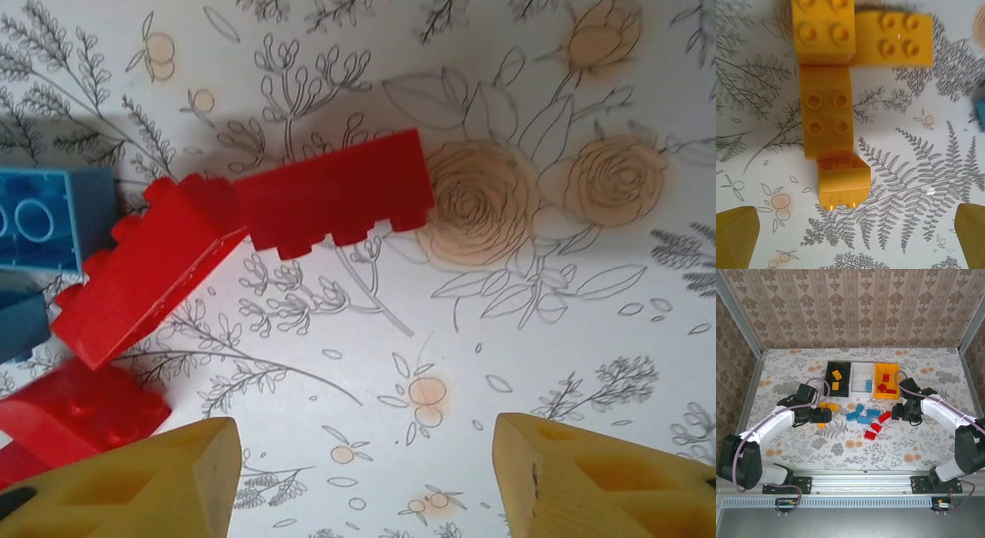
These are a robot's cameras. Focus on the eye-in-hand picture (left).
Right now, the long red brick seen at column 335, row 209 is 0.053 metres from the gripper tips.
